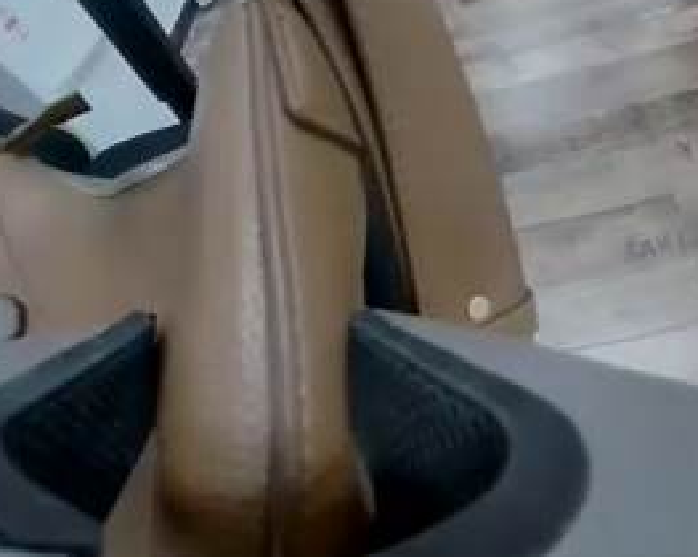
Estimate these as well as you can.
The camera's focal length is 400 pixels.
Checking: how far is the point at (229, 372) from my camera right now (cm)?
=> 9.2 centimeters
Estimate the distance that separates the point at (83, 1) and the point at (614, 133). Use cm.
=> 82.7 centimeters
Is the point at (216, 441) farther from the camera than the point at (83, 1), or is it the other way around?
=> the point at (83, 1)
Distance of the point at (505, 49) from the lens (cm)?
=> 79.0 centimeters
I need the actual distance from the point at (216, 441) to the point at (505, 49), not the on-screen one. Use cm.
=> 95.4 centimeters
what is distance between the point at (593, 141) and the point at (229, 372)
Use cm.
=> 78.3 centimeters
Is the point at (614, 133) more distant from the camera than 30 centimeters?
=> yes
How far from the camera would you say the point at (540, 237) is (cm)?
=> 66.2 centimeters
